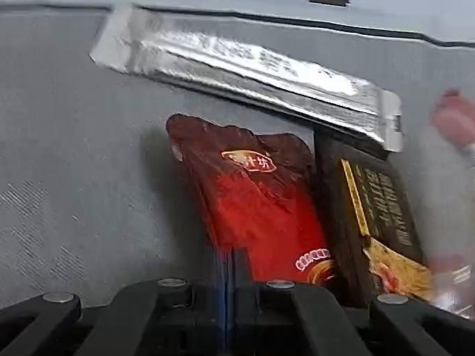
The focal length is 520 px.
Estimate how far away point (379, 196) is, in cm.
20.2
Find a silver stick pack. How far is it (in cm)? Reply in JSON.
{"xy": [247, 73], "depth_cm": 25.6}
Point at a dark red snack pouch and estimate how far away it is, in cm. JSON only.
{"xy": [254, 198], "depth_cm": 17.6}
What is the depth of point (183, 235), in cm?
19.8
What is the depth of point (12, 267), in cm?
16.7
